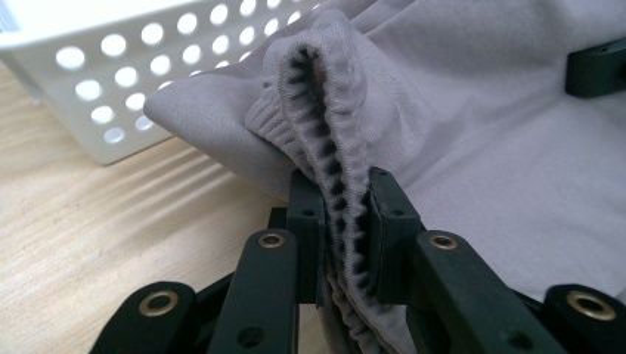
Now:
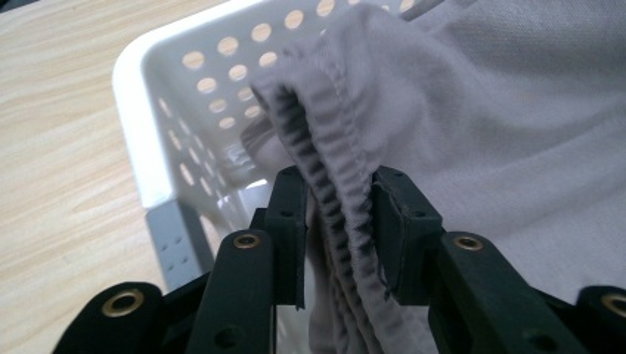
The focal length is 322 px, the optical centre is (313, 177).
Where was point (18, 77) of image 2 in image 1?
out of view
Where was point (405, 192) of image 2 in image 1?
on the gripper
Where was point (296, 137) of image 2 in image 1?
moved
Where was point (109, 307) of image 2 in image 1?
on the gripper
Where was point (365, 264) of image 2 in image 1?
moved
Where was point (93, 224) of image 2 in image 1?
out of view
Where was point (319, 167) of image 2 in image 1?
moved
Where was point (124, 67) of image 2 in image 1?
out of view
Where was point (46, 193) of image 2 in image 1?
out of view
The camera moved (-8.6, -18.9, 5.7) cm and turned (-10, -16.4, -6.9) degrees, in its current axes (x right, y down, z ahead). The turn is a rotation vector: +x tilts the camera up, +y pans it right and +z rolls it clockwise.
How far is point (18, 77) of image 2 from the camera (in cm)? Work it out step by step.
In image 1: out of view, so can't triangulate
Depth by eye ≈ 21.7 cm
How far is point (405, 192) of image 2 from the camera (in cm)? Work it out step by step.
In image 1: it moves with the camera, so can't triangulate
Depth by eye ≈ 7.6 cm
